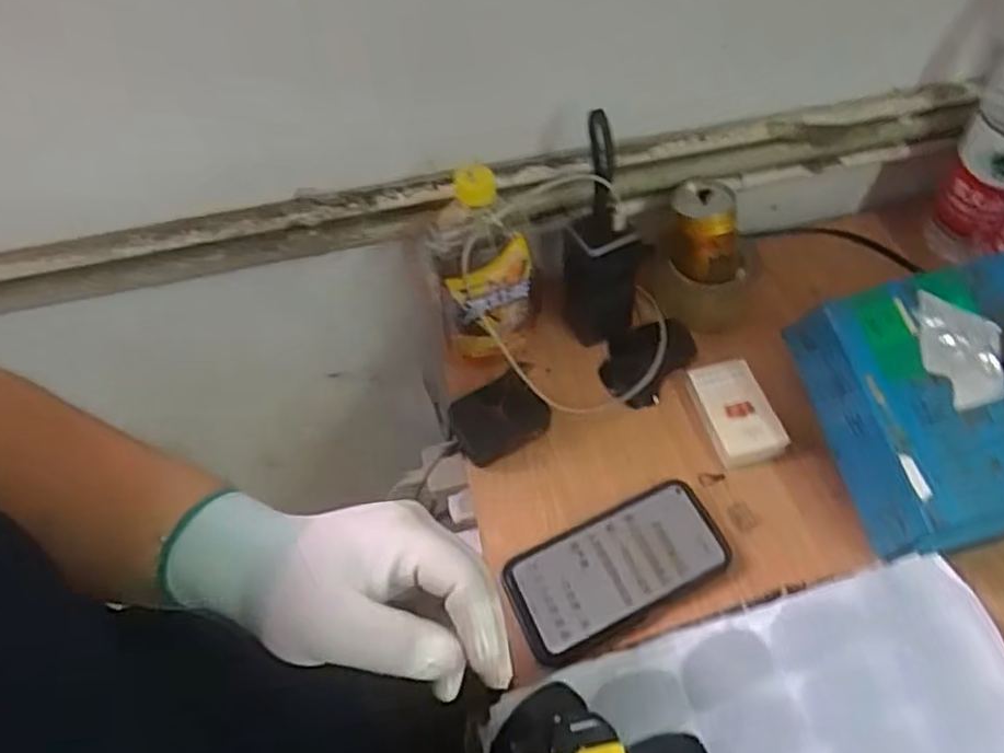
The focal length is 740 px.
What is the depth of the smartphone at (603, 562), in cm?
55.5
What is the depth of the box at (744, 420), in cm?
64.2
